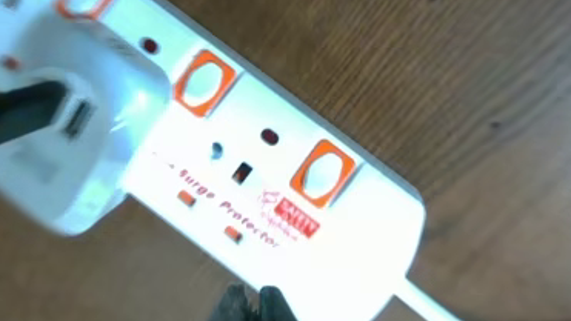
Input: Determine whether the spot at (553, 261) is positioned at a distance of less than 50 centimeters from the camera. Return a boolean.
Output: True
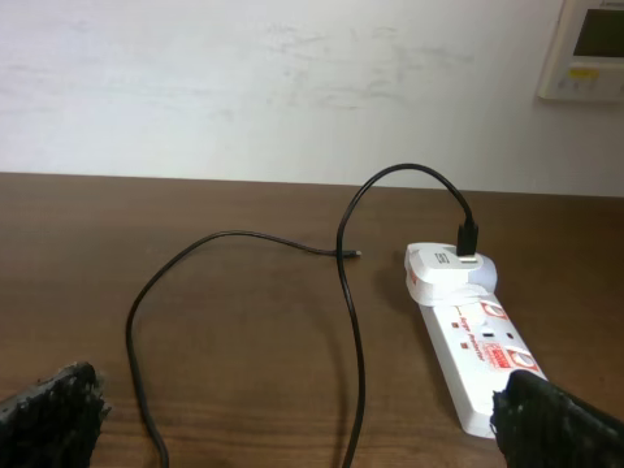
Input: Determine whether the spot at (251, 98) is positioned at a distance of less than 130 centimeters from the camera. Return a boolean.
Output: True
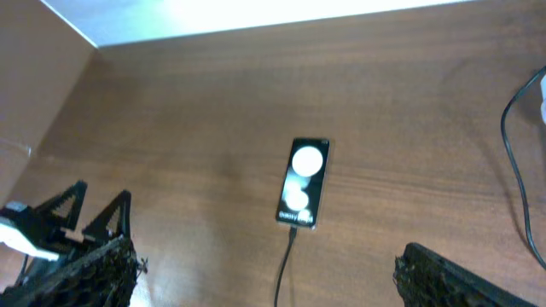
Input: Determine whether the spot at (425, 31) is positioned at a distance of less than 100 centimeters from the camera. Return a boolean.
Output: True
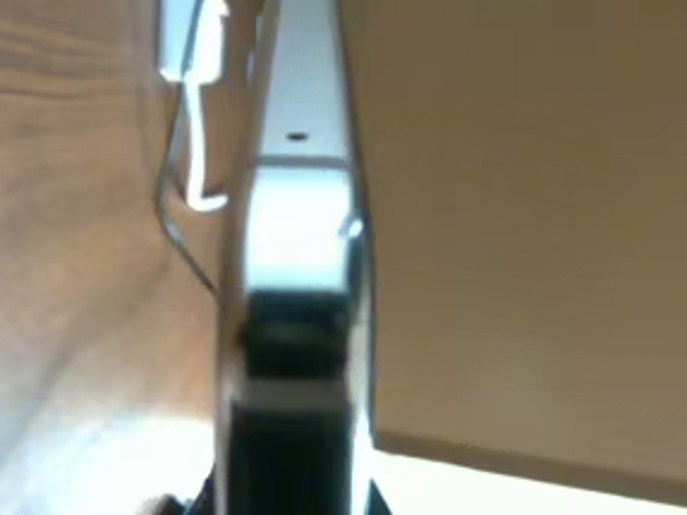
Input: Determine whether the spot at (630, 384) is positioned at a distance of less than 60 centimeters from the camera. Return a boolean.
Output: False
